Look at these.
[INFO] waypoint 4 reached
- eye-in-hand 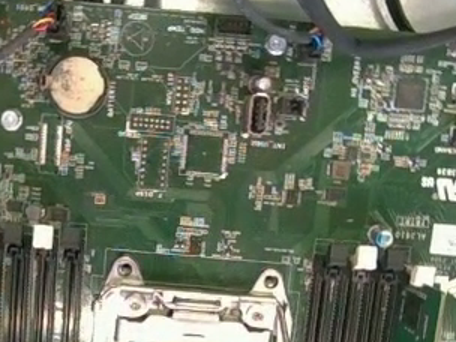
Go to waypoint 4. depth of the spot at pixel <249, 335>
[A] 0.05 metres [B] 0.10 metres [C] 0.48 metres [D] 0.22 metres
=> D
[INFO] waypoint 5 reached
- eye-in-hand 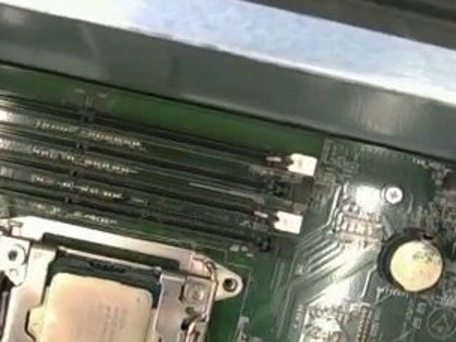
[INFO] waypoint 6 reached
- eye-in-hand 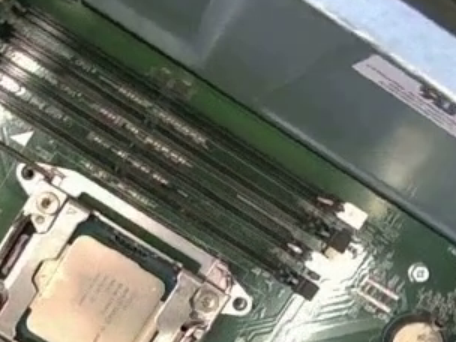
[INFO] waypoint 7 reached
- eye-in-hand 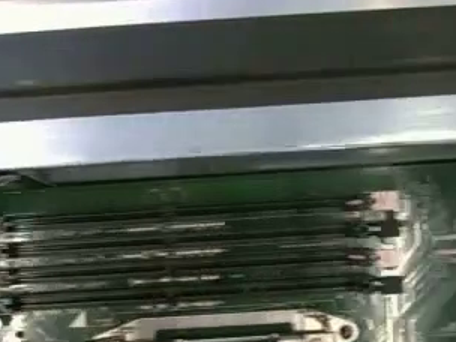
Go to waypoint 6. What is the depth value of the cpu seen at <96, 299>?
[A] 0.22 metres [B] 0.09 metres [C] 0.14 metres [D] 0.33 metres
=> A
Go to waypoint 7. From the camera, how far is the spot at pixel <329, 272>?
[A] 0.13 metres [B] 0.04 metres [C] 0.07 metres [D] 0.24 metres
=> D
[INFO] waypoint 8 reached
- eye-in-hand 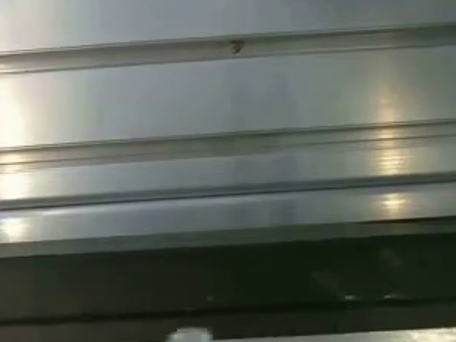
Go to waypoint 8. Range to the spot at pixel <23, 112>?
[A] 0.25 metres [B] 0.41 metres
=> A
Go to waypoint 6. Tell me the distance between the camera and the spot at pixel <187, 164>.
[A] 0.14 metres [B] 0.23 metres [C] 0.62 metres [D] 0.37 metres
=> B
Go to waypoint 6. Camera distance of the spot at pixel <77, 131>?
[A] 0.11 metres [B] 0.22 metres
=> B
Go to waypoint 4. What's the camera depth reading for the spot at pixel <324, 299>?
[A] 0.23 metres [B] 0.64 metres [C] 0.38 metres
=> A
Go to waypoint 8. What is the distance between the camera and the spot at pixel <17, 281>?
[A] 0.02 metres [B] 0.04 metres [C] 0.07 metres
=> C
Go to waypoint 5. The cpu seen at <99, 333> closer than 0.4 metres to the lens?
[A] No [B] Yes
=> B
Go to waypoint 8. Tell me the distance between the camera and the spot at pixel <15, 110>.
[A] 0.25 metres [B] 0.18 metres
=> A
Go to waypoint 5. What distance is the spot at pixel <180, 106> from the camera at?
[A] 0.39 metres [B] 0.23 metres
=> B
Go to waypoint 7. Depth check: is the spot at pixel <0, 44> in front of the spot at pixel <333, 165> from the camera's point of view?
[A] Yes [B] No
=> A
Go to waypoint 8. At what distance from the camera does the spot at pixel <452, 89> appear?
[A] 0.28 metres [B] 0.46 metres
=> A
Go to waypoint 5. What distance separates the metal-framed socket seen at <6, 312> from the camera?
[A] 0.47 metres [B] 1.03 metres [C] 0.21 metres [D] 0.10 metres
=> C
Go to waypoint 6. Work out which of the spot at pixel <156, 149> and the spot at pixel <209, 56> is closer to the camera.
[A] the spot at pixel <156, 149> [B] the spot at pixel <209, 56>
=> B
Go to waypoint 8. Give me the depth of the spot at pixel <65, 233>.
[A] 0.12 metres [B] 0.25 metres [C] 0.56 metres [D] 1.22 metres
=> B
